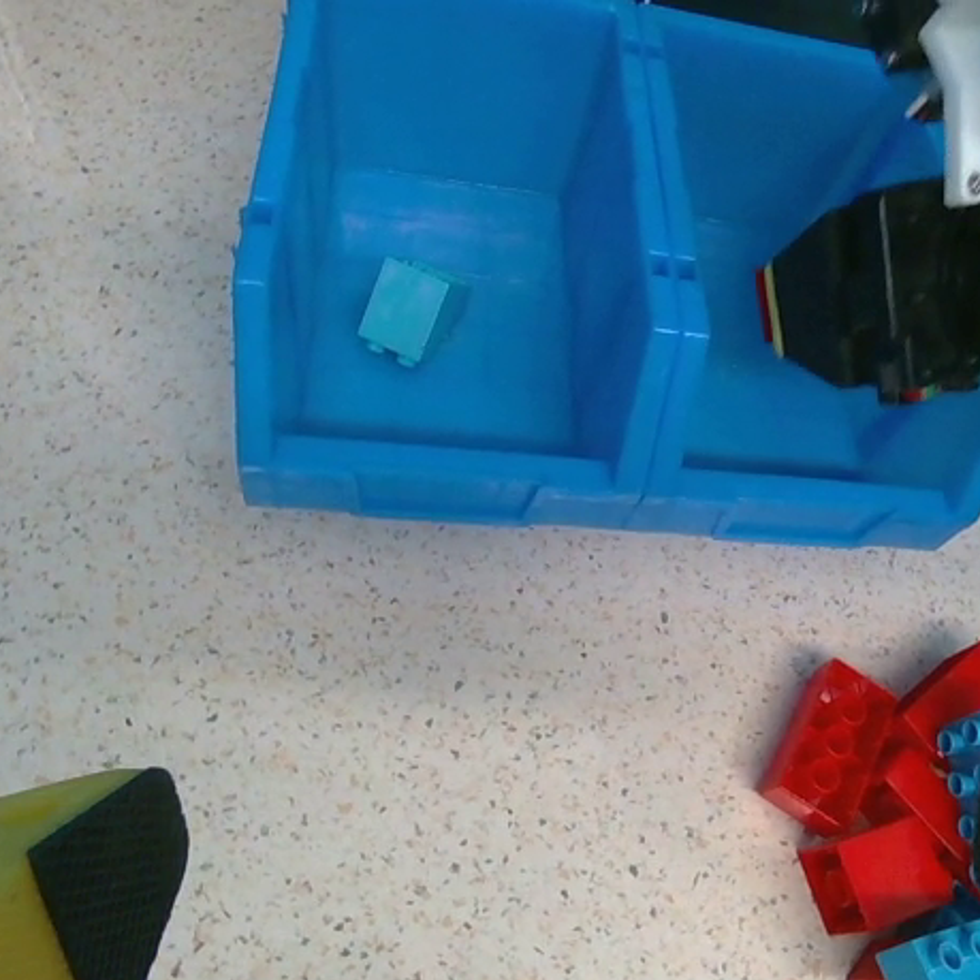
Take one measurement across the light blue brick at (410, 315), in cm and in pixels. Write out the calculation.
Real size ≈ 4.2 cm
Edge pixels: (393, 356), (429, 270)
Apparent size = √((429 - 393)² + (356 - 270)²) = 93 px
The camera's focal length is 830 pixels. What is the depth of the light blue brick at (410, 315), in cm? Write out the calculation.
Depth = focal length × real size / apparent size = 830 × 4.2 / 93 = 37.5 cm
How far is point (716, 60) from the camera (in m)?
0.406
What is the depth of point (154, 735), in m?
0.299
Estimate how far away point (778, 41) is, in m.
0.404
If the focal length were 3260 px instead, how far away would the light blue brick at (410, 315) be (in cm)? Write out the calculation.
Depth = focal length × real size / apparent size = 3260 × 4.2 / 93 = 147.2 cm
